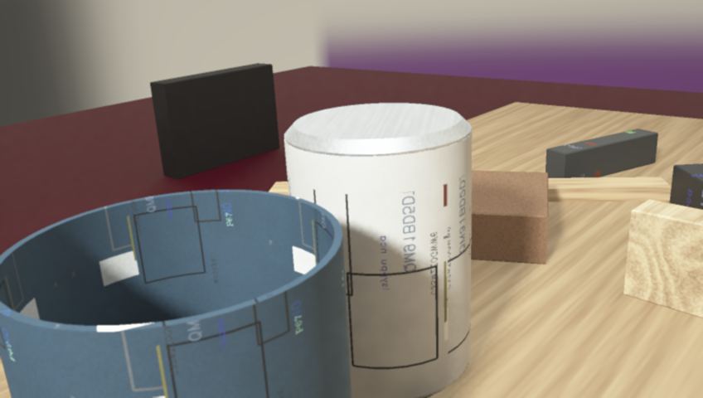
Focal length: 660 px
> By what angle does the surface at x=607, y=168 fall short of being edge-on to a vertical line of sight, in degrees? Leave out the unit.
0
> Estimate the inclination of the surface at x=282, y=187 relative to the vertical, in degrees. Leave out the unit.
89
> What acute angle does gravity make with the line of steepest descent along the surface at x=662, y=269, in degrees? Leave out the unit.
0
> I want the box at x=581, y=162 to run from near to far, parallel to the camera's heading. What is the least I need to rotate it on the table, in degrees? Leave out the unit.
63
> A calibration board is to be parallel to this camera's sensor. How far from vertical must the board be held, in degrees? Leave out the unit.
19
